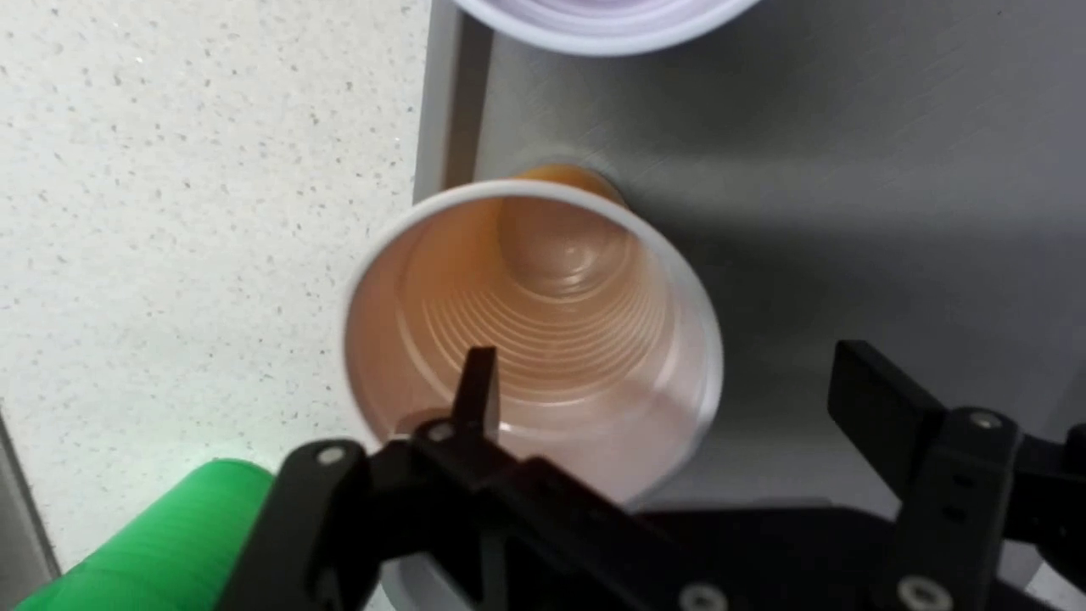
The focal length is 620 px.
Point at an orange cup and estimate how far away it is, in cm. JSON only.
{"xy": [568, 339], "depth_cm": 22.8}
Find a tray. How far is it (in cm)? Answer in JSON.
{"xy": [891, 169], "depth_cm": 23.6}
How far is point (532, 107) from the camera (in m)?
0.24
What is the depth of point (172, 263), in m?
0.28
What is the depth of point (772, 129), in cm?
23.4
